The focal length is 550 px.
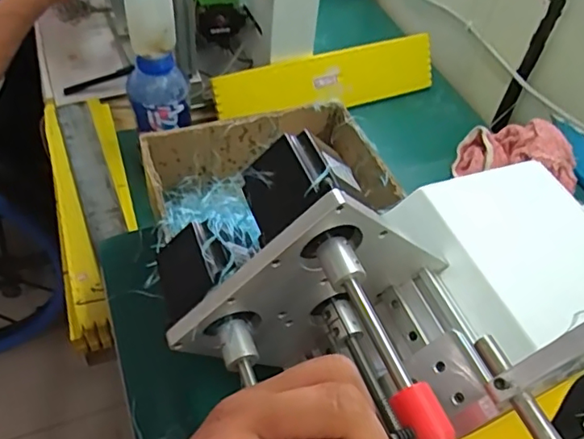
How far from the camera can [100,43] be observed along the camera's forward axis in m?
0.896

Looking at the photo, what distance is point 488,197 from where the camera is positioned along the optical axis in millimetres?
428

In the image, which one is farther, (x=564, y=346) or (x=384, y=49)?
(x=384, y=49)

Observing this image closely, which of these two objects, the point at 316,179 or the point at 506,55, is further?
the point at 506,55

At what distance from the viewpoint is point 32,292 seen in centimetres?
125.5

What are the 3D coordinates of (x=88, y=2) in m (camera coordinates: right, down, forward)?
(-0.354, -0.376, 0.954)

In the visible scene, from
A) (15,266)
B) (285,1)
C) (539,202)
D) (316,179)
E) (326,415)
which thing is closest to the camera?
(326,415)

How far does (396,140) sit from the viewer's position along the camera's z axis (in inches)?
32.18

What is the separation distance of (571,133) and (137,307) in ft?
1.799

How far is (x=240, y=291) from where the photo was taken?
309 mm

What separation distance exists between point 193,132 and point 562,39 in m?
0.524

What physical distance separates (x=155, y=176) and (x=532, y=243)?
12.28 inches

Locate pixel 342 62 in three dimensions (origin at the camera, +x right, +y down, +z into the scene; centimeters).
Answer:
(7.3, -22.9, 80.0)

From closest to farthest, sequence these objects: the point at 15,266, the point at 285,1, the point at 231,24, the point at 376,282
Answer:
the point at 376,282 < the point at 285,1 < the point at 231,24 < the point at 15,266

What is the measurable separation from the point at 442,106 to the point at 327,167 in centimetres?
62.9

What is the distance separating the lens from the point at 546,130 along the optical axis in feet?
1.963

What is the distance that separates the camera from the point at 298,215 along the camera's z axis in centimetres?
29.3

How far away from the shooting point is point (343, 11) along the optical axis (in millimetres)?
1024

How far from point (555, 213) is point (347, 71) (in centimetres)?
45.0

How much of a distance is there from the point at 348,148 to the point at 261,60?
0.344 meters

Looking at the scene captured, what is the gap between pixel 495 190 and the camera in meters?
0.430

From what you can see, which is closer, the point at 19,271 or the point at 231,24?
the point at 231,24

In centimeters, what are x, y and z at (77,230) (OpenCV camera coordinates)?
(-22.9, 1.2, 58.8)
